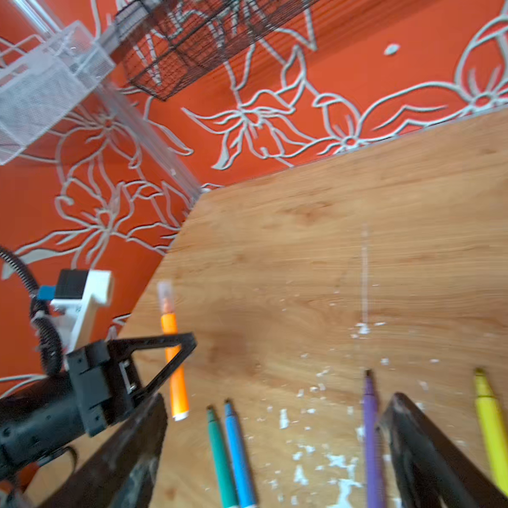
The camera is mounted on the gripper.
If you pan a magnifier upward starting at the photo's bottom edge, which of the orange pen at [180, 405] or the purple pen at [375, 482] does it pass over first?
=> the purple pen
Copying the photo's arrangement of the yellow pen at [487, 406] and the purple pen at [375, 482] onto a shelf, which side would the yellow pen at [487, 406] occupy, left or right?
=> right
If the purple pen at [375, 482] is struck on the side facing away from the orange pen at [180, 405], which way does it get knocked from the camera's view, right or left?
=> left
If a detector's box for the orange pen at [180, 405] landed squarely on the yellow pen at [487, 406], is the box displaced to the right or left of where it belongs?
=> right
